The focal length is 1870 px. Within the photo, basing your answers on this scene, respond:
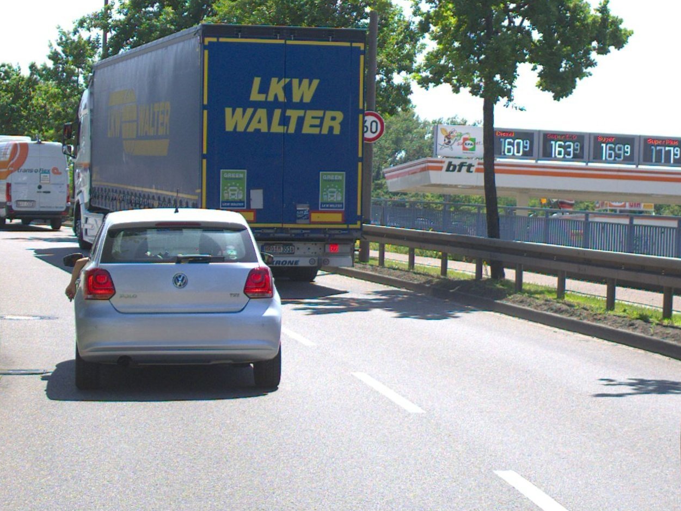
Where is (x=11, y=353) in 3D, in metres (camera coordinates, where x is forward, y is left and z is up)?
(18.36, 3.24, -0.96)

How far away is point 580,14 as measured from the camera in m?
28.5

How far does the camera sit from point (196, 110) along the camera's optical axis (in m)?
29.8

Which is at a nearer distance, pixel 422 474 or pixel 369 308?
pixel 422 474

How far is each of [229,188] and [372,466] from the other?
1725 cm

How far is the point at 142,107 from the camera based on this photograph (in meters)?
35.8

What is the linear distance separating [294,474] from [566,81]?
18580 millimetres

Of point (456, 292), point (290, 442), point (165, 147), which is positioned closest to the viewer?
point (290, 442)

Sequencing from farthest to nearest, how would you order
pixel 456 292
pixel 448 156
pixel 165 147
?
pixel 448 156 → pixel 165 147 → pixel 456 292

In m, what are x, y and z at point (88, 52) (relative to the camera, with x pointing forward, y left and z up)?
(64.66, 8.76, 7.02)

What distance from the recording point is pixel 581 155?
201 ft

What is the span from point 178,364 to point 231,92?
14.0 meters

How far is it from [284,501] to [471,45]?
1982 centimetres

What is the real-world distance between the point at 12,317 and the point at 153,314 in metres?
8.87

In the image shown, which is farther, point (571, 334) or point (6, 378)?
point (571, 334)

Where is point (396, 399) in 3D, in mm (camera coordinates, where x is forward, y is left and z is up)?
(14537, -433, -1110)

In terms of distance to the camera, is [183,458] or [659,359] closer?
[183,458]

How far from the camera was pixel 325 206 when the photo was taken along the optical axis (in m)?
28.4

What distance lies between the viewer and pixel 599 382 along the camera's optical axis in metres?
16.0

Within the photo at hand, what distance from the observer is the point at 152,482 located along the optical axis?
33.2ft

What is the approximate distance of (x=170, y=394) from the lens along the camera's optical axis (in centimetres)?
1473

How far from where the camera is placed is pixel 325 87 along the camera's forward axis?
28.3 m

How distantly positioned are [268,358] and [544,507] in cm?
503
